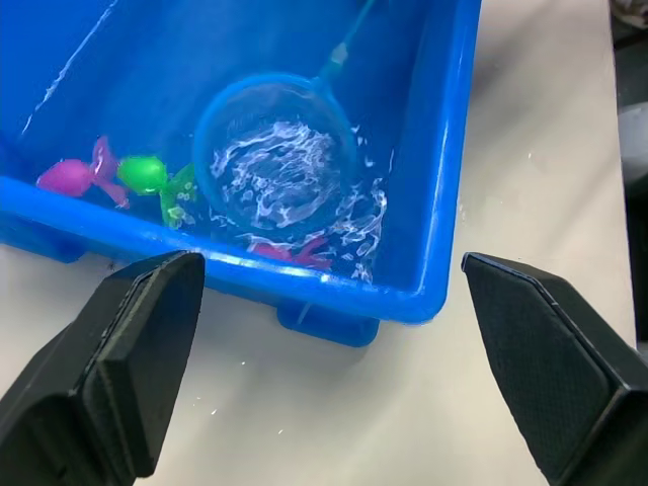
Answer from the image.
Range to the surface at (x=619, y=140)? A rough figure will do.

Approx. 11 in.

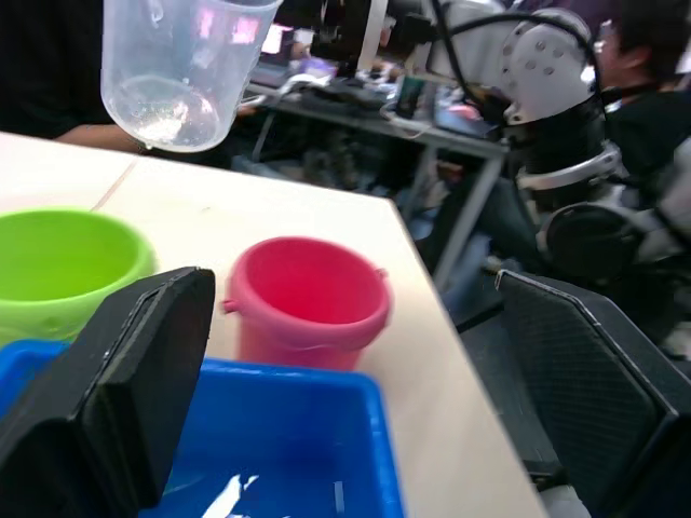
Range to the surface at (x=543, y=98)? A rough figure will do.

Approx. 12 in.

